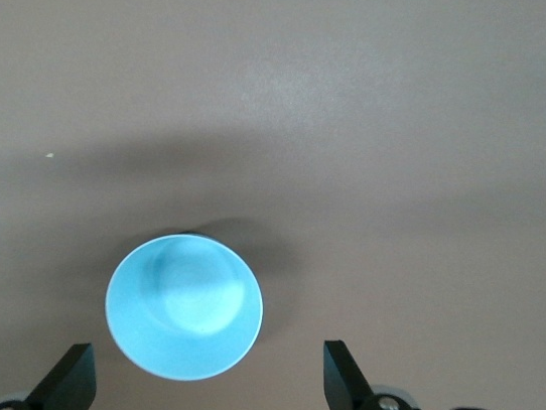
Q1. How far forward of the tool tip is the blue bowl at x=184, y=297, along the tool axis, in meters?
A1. 0.180 meters

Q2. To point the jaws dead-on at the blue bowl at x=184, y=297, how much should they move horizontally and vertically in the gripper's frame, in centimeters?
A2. left: 3.2 centimeters, then down: 4.1 centimeters

